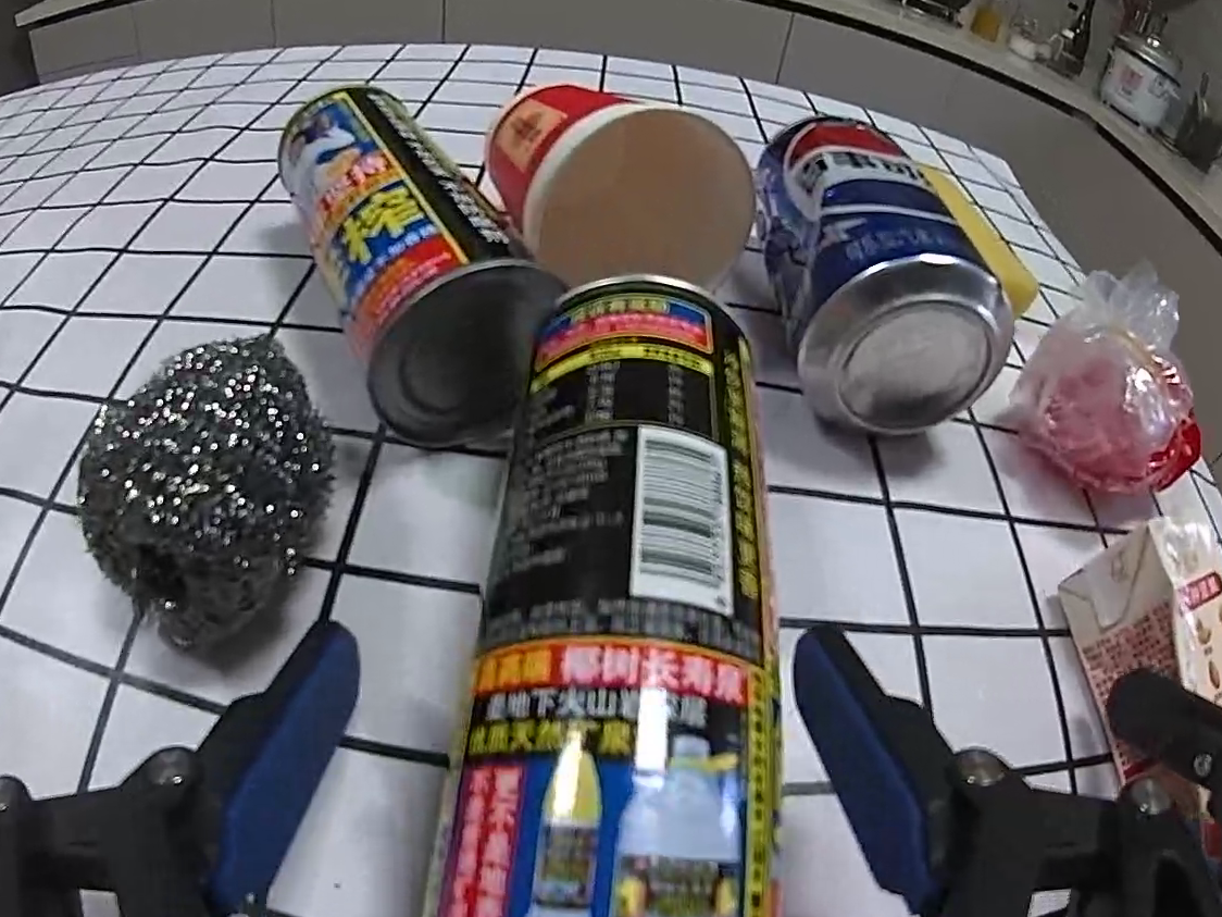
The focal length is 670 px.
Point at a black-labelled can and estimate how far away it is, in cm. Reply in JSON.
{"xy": [627, 639], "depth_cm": 8.5}
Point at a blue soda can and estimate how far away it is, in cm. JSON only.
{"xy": [883, 280], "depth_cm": 14.4}
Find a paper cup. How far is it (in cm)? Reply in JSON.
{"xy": [622, 193], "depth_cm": 17.2}
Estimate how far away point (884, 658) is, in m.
0.141
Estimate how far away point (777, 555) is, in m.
0.157
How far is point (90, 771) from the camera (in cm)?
10.4
